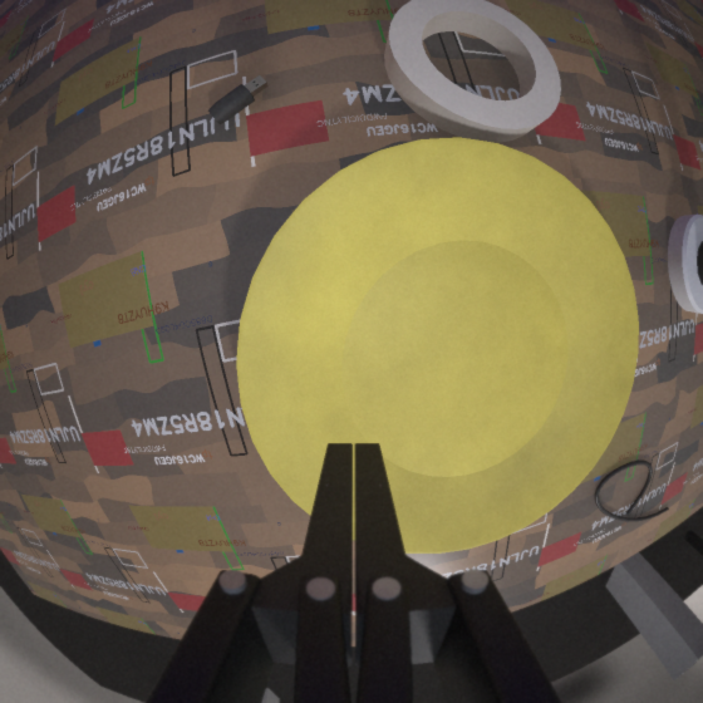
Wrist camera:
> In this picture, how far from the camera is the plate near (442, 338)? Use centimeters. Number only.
19.2
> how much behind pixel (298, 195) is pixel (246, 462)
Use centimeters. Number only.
3.4
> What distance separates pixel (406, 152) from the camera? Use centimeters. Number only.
15.1
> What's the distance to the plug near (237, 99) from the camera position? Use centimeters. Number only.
14.9
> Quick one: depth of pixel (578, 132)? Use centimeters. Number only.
16.6
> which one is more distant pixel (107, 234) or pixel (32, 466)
pixel (32, 466)
